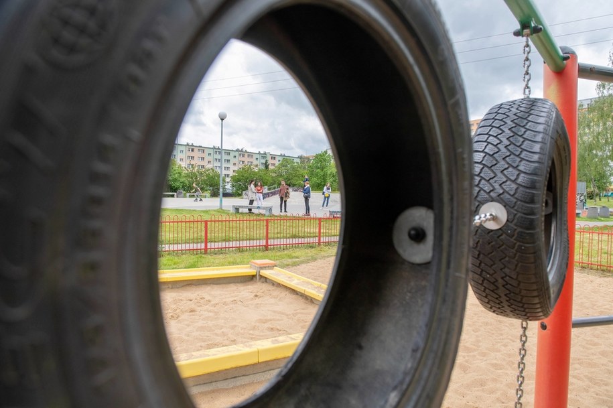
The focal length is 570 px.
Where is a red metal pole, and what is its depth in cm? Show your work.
Pixel: (563, 309)
Opposite edges: (553, 406), (571, 55)
Span in the image = sqrt((571 - 553)^2 + (406 - 55)^2) = 351 px
Actual span: about 115.0 cm
Depth = focal length * actual span / span in the image = 570 * 115.0 / 351 = 186.8 cm
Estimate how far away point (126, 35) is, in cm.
98.4
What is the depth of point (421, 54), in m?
1.135
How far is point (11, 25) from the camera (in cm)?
96.9
